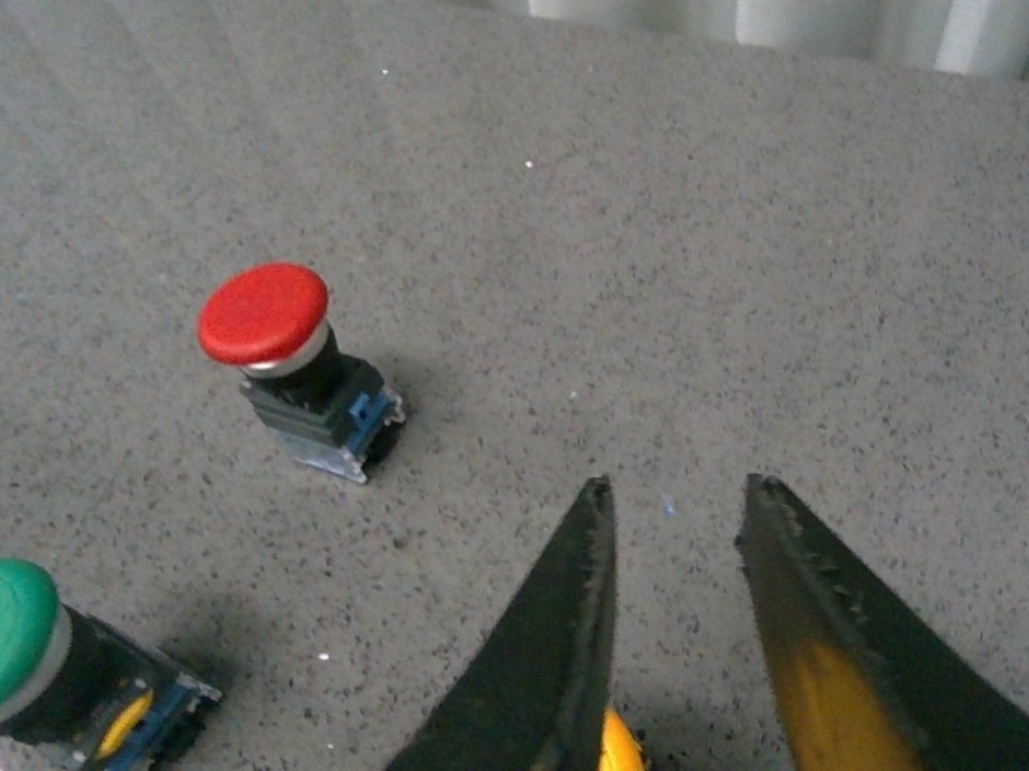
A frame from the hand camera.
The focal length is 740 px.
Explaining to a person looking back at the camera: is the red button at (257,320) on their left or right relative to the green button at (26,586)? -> left
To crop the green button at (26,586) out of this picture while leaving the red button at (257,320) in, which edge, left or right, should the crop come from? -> left
